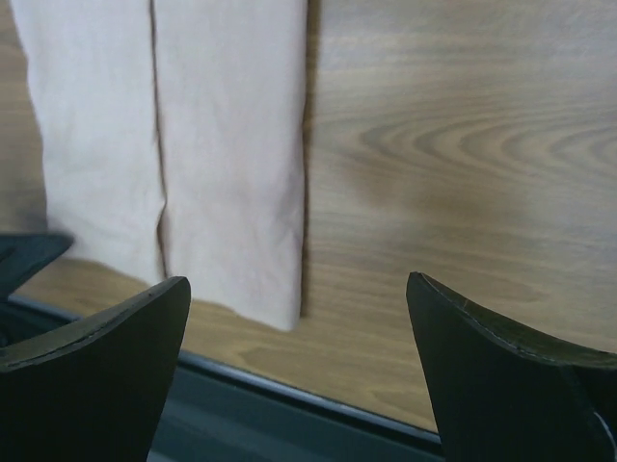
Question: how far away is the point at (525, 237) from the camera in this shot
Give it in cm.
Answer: 19.0 cm

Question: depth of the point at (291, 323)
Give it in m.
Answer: 0.264 m

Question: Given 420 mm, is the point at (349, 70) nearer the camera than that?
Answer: yes

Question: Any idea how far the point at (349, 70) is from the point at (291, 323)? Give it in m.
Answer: 0.165 m

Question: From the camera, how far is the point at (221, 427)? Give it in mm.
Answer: 332 mm

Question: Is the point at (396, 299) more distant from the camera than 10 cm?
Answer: yes

